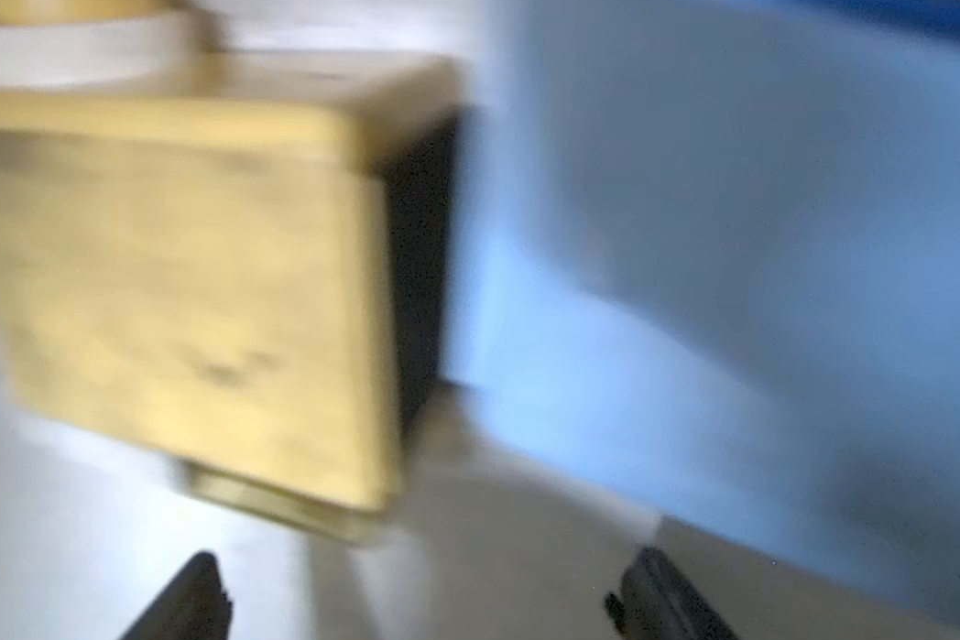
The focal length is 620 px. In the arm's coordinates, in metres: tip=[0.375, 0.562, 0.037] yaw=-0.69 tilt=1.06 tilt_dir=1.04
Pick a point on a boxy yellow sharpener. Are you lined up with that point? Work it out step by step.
Boxy yellow sharpener: at (186, 271)
Spot straight below the gripper: (458, 601)
Error right in the picture: about -0.023 m
Error up in the picture: about 0.033 m
Picture right, in the arm's axes = (cos(yaw), sin(yaw)) = (cos(-0.69), sin(-0.69)) = (0.771, -0.637)
Picture up, in the arm's axes = (-sin(yaw), cos(yaw)) = (0.637, 0.771)
Move = error right * picture right + error up * picture up = -0.023 * (0.771, -0.637) + 0.033 * (0.637, 0.771) = (0.003, 0.040) m
New position = tip + move = (0.375, 0.562) + (0.003, 0.040) = (0.378, 0.602) m
Length of the move = sqrt(0.003^2 + 0.040^2) = 0.040 m
Lined up (within 0.02 m)? 0.040 >= 0.02, so no
